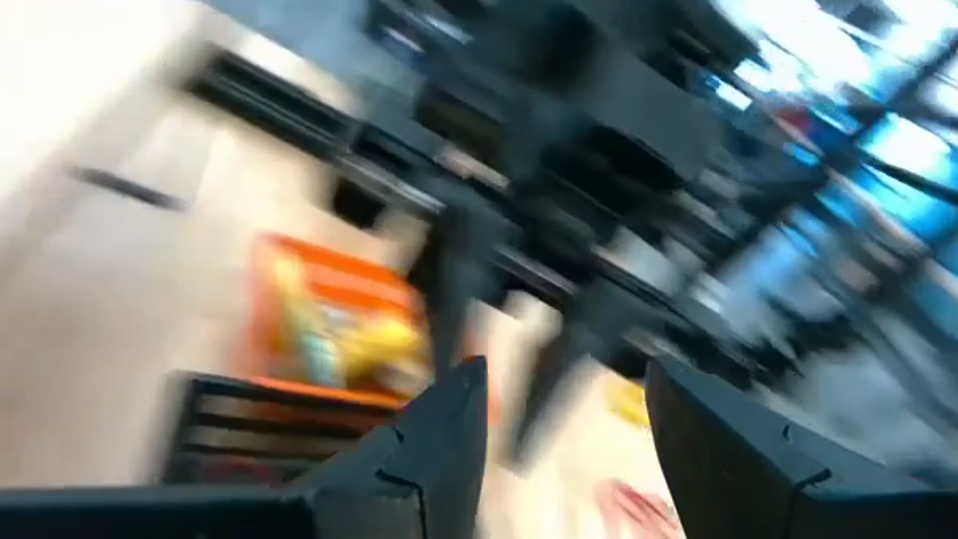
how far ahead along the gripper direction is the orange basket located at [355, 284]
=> about 25 cm
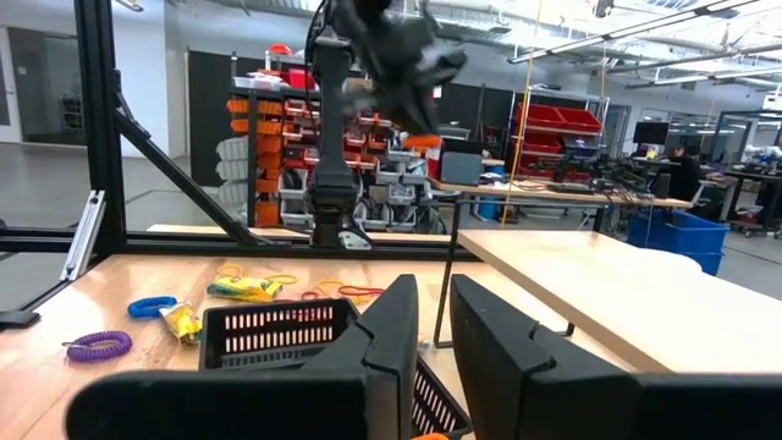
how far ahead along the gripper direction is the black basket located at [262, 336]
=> about 26 cm
